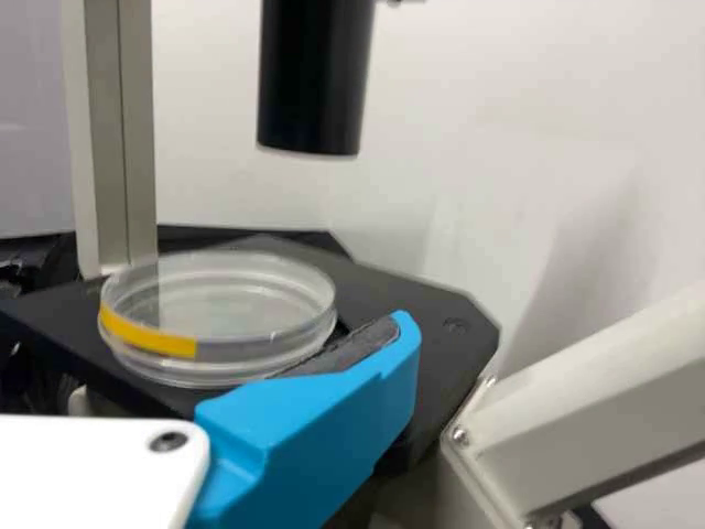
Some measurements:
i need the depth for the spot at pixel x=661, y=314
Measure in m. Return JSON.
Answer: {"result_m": 0.150}
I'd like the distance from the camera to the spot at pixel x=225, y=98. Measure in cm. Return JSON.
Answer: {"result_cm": 105.7}
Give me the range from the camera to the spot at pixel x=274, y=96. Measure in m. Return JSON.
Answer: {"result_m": 0.203}
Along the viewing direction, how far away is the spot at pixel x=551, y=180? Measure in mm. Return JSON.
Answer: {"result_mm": 425}
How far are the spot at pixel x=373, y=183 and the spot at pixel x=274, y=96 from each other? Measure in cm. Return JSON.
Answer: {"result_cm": 67.7}
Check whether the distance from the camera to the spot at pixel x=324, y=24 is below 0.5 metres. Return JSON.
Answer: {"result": true}
